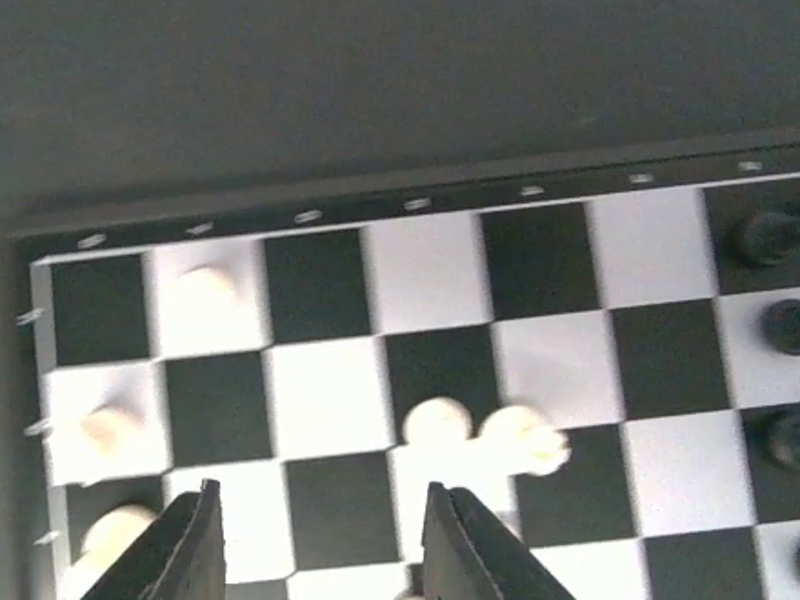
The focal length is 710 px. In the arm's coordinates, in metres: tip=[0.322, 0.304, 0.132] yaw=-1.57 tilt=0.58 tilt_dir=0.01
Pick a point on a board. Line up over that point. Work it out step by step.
Board: pixel (575, 288)
Going straight down, the gripper lands at: (324, 445)
Error right in the image ~ 0.071 m
Error up in the image ~ 0.044 m
Image right, in the arm's axes = (cos(yaw), sin(yaw)) = (cos(-1.57), sin(-1.57)) = (0.001, -1.000)
Image up, in the arm's axes = (-sin(yaw), cos(yaw)) = (1.000, 0.001)
Move = error right * image right + error up * image up = 0.071 * (0.001, -1.000) + 0.044 * (1.000, 0.001) = (0.044, -0.071) m
Goal = tip + move = (0.322, 0.304) + (0.044, -0.071) = (0.366, 0.233) m
Length of the move = sqrt(0.044**2 + (-0.071)**2) = 0.084 m
Lined up before moving (within 0.02 m)? 0.084 >= 0.02, so no
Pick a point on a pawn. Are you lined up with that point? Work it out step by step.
Pawn: pixel (797, 328)
Going straight down, the gripper lands at: (324, 445)
Error right in the image ~ 0.129 m
Error up in the image ~ 0.032 m
Image right, in the arm's axes = (cos(yaw), sin(yaw)) = (cos(-1.57), sin(-1.57)) = (0.001, -1.000)
Image up, in the arm's axes = (-sin(yaw), cos(yaw)) = (1.000, 0.001)
Move = error right * image right + error up * image up = 0.129 * (0.001, -1.000) + 0.032 * (1.000, 0.001) = (0.032, -0.129) m
Goal = tip + move = (0.322, 0.304) + (0.032, -0.129) = (0.354, 0.175) m
Length of the move = sqrt(0.032**2 + (-0.129)**2) = 0.133 m
Lined up (within 0.02 m)? 0.133 >= 0.02, so no
